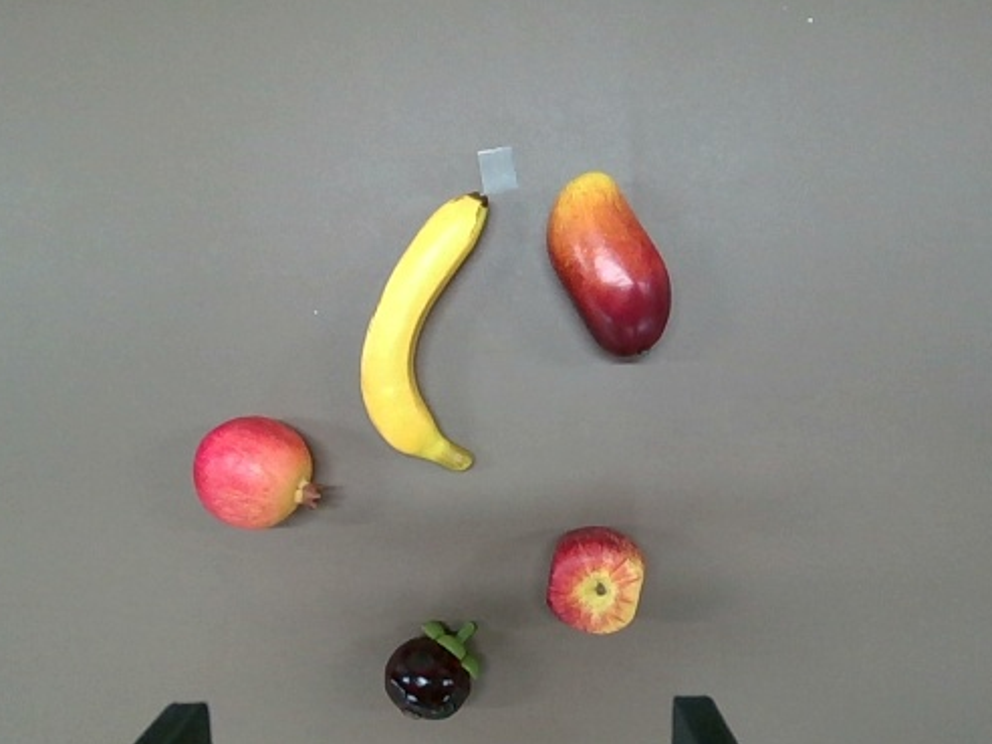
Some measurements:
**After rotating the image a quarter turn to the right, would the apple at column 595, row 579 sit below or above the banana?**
below

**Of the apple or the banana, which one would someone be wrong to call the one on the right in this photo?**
the banana

